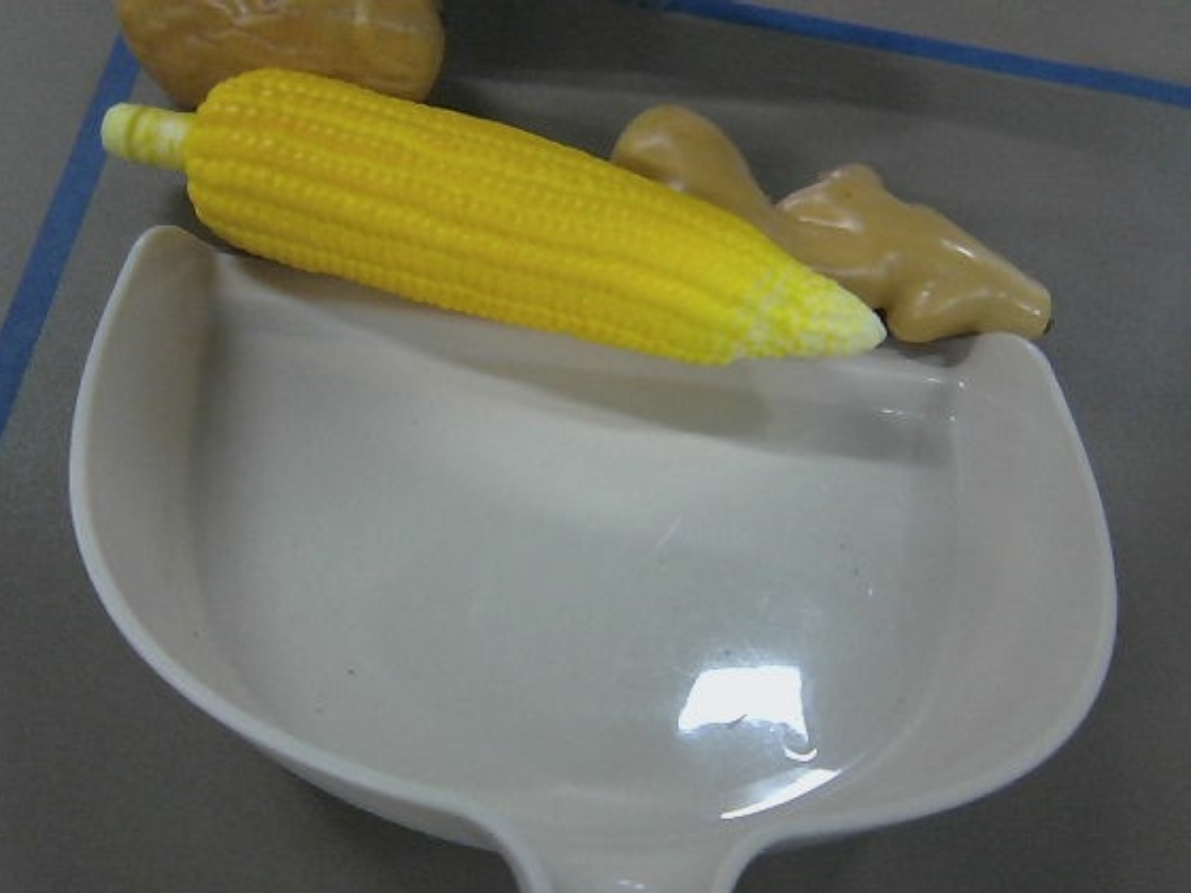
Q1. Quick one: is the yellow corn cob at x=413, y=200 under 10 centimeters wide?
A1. Yes.

